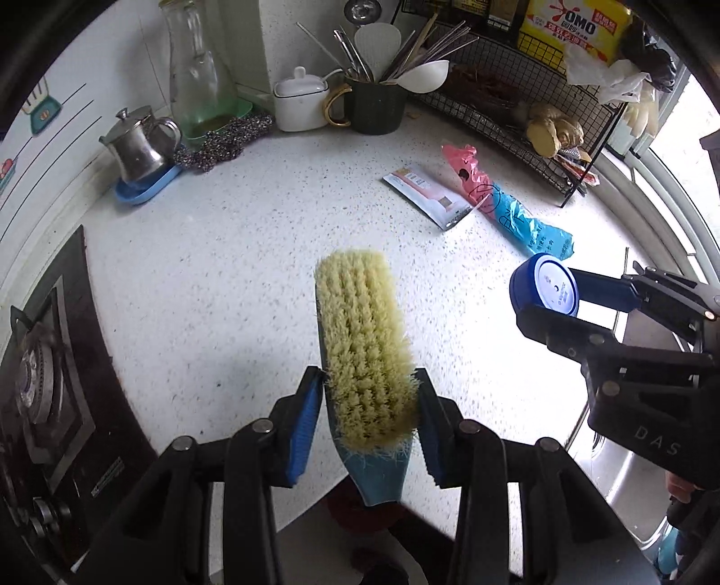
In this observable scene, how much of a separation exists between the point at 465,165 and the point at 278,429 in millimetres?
324

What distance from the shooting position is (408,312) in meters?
0.229

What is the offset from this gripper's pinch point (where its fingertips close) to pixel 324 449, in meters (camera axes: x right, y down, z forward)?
(-0.029, 0.074, 0.053)

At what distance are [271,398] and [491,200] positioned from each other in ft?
1.010

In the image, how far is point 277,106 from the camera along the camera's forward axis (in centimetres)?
29.8

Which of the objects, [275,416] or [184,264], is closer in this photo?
[275,416]

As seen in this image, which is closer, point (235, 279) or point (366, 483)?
point (366, 483)

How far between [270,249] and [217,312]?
0.077 m

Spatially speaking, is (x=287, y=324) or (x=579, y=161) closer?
(x=287, y=324)

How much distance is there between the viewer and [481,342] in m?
0.222

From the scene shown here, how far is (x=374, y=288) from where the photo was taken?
11.8 cm

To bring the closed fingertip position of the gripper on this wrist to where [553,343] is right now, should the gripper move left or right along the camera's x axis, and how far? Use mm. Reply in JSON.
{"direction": "right", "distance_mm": 95}

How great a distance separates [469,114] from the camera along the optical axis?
1.095 feet

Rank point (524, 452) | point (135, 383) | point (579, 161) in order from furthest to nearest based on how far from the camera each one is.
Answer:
point (579, 161) → point (135, 383) → point (524, 452)

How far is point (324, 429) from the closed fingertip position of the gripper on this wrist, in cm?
8.8

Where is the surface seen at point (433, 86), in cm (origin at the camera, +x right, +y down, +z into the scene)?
(6.9, -21.6, 20.6)

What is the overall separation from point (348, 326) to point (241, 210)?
222 millimetres

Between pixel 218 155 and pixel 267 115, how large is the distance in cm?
9.2

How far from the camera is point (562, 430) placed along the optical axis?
7.53 inches

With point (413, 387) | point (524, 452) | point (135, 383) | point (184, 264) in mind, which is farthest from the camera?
point (184, 264)

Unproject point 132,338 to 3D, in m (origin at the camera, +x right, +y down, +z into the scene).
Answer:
(-0.229, 0.035, 0.200)

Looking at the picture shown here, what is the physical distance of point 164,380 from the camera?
19.0 cm

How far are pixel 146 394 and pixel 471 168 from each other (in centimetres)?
41.7

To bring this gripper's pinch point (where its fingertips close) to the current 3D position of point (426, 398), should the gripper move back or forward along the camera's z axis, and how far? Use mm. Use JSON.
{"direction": "back", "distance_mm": 39}

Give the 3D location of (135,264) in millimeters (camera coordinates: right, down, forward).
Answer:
(-260, -44, 231)

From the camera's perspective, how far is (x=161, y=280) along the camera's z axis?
0.742ft

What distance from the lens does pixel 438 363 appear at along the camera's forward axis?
0.699ft
